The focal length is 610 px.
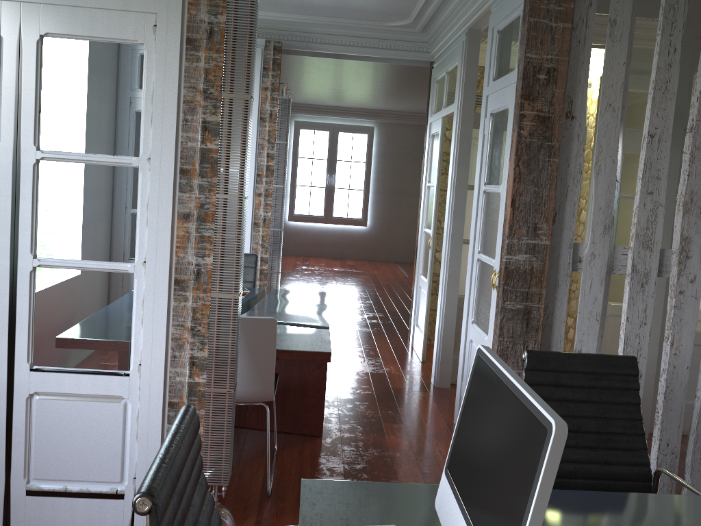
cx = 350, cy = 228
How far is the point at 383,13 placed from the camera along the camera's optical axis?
510 centimetres

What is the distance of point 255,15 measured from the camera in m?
2.36

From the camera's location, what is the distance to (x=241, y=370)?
9.54 feet

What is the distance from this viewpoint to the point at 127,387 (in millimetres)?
2498

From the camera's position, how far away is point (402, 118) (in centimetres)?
1202

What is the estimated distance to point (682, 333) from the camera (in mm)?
2536

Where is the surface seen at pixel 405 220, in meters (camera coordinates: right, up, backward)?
(1.11, 0.18, -12.26)

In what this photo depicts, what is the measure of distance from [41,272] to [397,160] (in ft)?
33.0

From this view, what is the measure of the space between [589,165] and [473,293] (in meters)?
2.87

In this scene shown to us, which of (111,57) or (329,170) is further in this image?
(329,170)

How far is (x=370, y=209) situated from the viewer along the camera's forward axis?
12206mm

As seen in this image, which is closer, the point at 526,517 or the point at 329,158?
the point at 526,517

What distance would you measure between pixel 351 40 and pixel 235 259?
3826mm

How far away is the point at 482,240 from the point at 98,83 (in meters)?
2.40

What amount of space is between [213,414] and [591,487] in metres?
1.46

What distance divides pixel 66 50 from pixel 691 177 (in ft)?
8.41

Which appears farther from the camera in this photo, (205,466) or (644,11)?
(644,11)

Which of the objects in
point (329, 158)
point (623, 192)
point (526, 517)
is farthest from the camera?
point (329, 158)

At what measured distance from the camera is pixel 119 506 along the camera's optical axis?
8.33 feet

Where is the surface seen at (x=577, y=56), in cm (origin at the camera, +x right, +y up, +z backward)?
(90, 69, -241)

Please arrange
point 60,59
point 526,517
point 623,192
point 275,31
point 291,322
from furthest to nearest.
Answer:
point 623,192, point 275,31, point 291,322, point 60,59, point 526,517

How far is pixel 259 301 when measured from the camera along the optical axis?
4.41 metres

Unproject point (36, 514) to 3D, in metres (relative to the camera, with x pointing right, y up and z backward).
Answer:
(-1.31, -1.19, -2.52)
